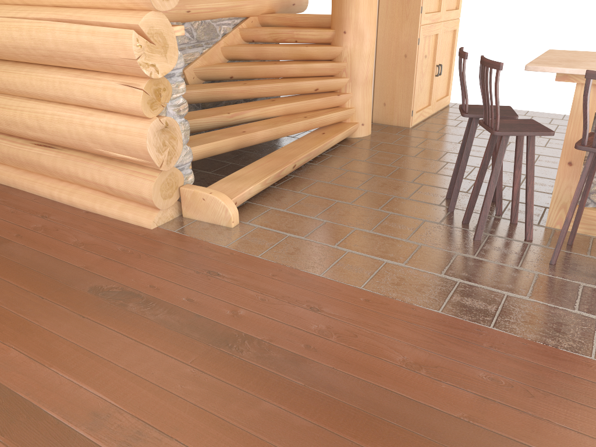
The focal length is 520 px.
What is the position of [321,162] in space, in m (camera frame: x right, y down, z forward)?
(0.26, -0.68, 5.74)

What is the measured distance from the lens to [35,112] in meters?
4.50

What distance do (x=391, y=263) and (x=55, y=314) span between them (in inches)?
86.7

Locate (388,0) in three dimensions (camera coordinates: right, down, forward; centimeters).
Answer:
(117, -287, 666)

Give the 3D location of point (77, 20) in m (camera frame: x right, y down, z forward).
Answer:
(-1.63, -1.50, 3.81)

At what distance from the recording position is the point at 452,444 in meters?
2.20

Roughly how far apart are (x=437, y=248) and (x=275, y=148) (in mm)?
2943

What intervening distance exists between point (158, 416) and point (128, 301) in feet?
3.38

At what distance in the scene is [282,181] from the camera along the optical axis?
5.18 meters

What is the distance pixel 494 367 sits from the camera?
8.69 feet

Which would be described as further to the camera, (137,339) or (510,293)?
(510,293)

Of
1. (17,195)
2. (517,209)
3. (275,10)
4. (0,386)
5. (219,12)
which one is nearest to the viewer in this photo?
(0,386)

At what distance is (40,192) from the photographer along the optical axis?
4.81 metres

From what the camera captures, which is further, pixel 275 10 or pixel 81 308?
pixel 275 10

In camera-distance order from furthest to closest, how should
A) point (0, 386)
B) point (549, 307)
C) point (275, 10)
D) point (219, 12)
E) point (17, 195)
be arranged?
1. point (275, 10)
2. point (219, 12)
3. point (17, 195)
4. point (549, 307)
5. point (0, 386)

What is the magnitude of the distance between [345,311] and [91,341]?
57.3 inches

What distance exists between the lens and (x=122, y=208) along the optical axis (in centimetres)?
432

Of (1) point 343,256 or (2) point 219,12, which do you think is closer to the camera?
(1) point 343,256

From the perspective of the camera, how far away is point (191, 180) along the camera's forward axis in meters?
4.46

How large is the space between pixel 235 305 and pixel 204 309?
0.19 meters

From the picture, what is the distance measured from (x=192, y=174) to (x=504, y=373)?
2.97 meters

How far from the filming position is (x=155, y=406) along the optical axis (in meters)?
2.41

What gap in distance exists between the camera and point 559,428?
7.50ft
